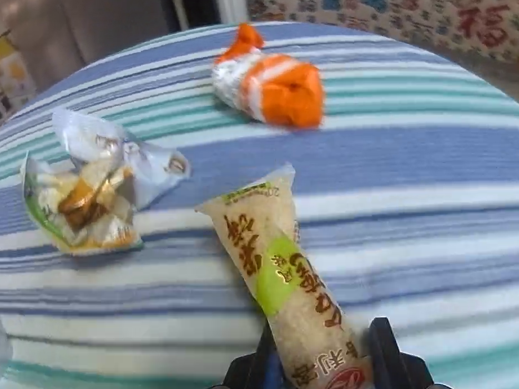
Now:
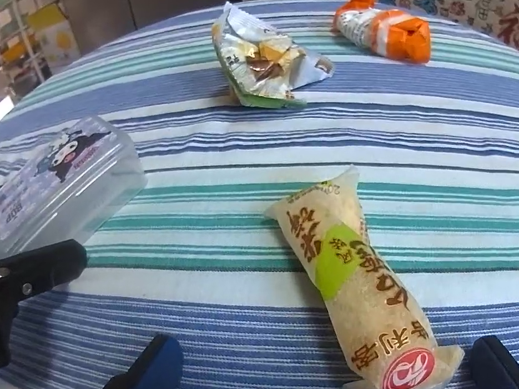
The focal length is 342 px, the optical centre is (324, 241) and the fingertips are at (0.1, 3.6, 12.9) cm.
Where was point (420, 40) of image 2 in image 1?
[305, 98]
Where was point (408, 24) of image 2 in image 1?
[289, 76]
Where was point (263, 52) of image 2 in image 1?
[79, 193]
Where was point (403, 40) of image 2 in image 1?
[283, 101]
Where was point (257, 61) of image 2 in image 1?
[70, 209]
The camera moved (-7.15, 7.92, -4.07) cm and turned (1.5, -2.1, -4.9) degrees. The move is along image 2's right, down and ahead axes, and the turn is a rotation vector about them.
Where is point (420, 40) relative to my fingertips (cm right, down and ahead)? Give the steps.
Same point in image 1: (305, 98)
Lens distortion: too large to triangulate
Depth ≈ 22.4 cm
Right of the camera ≈ 7.5 cm
Down from the camera ≈ -15.6 cm
From the fingertips = (right, down, depth) - fingertips = (7.5, -15.6, 22.4) - (0.1, 3.6, 12.9) = (7.4, -19.2, 9.5) cm
If I closed now, would that point be between the fingertips? no
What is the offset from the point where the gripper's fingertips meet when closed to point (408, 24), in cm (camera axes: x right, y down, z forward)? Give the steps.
Same point in image 1: (289, 76)
Lens distortion: too large to triangulate
Depth ≈ 22.2 cm
Right of the camera ≈ 6.6 cm
Down from the camera ≈ -17.0 cm
From the fingertips = (right, down, depth) - fingertips = (6.6, -17.0, 22.2) - (0.1, 3.6, 12.9) = (6.5, -20.6, 9.3) cm
If I closed now, would that point be between the fingertips? no
